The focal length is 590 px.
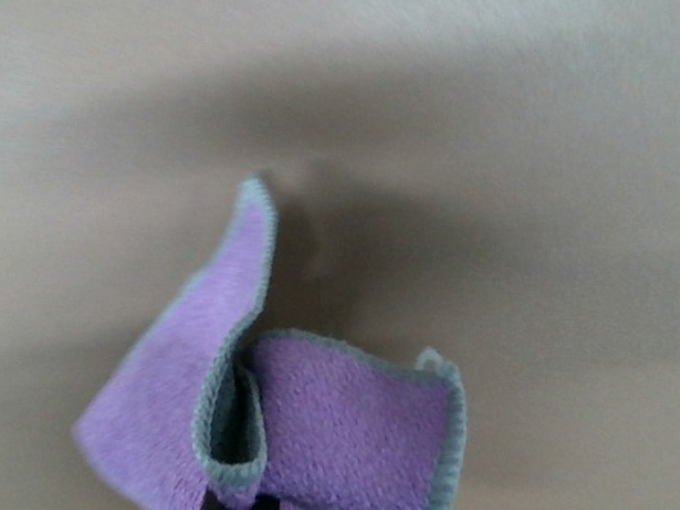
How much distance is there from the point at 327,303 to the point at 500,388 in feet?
0.245

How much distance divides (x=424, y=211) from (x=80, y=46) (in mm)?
138

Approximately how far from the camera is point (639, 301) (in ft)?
0.714

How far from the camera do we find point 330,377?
5.99 inches

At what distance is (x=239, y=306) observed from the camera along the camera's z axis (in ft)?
0.591

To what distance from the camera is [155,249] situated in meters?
0.231

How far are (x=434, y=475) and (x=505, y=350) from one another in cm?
9.4

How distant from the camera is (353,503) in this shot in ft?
0.453

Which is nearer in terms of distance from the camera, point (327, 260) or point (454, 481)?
point (454, 481)

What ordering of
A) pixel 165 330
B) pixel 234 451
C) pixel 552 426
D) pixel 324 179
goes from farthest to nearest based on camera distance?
pixel 552 426 > pixel 324 179 > pixel 165 330 > pixel 234 451

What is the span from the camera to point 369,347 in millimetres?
235

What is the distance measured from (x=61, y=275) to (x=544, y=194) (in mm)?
191

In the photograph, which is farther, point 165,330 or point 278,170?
point 278,170

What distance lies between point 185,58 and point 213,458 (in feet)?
0.458

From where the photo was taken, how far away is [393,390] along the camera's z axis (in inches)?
6.09

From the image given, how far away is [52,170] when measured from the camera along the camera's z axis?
22.5cm

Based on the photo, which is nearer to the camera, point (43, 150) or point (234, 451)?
point (234, 451)

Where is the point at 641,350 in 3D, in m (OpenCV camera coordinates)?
(0.109, 0.035, 0.223)

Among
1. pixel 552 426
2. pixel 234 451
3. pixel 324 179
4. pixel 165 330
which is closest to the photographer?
pixel 234 451

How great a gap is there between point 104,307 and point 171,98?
0.305 feet

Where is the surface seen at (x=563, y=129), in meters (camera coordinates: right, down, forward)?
(0.073, -0.041, 0.202)

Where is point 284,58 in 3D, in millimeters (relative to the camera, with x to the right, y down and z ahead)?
(-19, -67, 203)

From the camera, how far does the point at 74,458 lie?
26.9 centimetres
